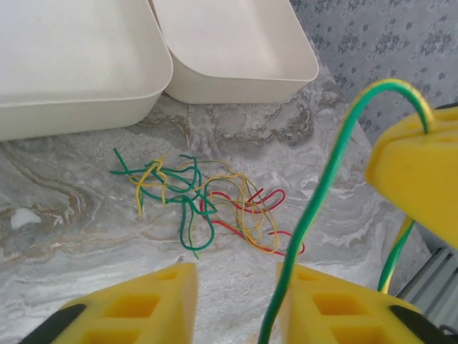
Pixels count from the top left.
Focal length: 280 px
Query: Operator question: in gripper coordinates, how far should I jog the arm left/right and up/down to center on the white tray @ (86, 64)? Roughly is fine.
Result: 18 cm left, 5 cm up
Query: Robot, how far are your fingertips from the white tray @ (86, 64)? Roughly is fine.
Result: ~34 cm
